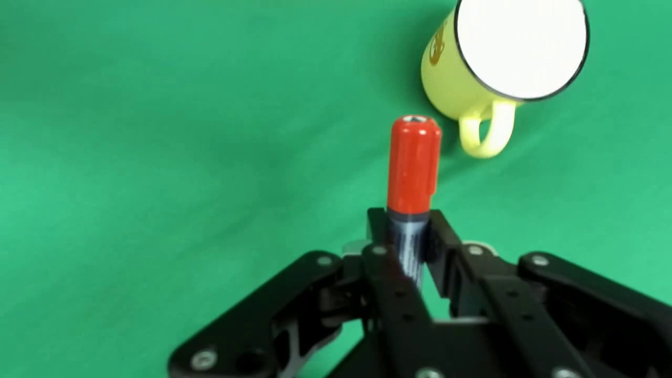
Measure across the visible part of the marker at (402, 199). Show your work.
Actual span ≈ 1.7 cm
Opposite edges: (387, 198), (430, 202)
Apparent span = √((430 - 387)² + (202 - 198)²) = 43 px
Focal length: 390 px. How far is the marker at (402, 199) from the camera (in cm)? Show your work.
Depth = focal length × actual span / apparent span = 390 × 1.7 / 43 = 15.4 cm
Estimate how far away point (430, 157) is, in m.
0.147
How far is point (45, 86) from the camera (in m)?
0.296
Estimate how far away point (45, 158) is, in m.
0.294
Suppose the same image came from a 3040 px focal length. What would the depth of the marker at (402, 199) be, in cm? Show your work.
Depth = focal length × actual span / apparent span = 3040 × 1.7 / 43 = 120.2 cm
